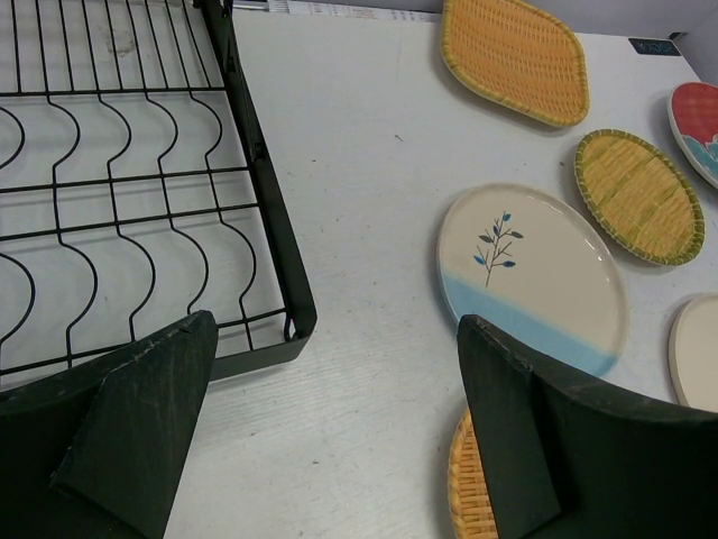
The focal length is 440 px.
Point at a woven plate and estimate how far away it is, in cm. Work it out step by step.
Location: (642, 199)
Opposite edges: (582, 140), (696, 254)
Apparent size = sqrt((696 - 582)**2 + (254 - 140)**2) = 161 px
Actual size ~ 17.8 cm
Depth = focal length * actual size / apparent size = 440 * 17.8 / 161 = 48.6 cm
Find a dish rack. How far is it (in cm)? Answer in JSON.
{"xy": [143, 212], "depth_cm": 32.4}
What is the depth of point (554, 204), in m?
0.458
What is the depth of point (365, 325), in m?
0.353
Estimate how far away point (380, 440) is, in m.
0.321
